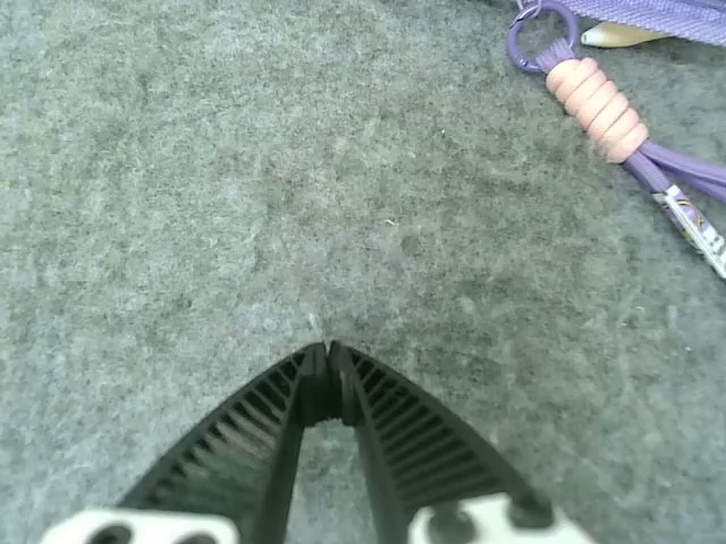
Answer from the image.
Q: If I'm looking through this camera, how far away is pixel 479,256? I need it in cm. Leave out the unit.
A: 16.7
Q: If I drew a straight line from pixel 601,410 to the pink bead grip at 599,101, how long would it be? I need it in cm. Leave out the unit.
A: 10.1
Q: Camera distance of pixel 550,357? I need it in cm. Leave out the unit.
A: 15.8
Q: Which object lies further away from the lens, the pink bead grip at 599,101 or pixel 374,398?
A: pink bead grip at 599,101
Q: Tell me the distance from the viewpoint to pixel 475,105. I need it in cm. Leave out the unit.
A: 18.3
